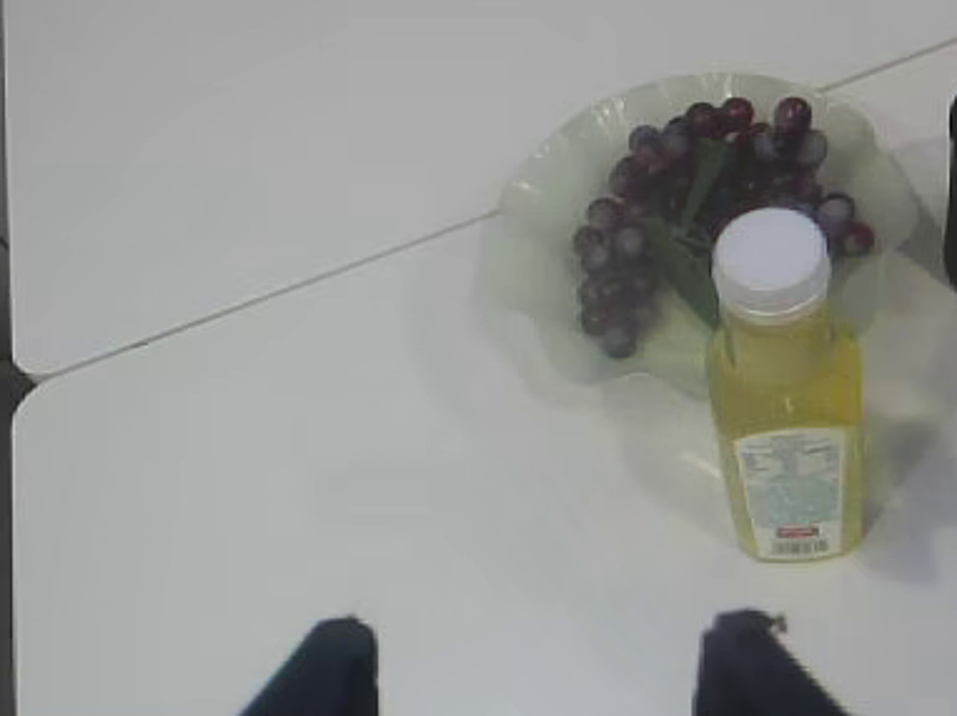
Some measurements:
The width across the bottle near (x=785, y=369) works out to 57 millimeters.
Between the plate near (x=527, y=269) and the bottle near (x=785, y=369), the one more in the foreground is the bottle.
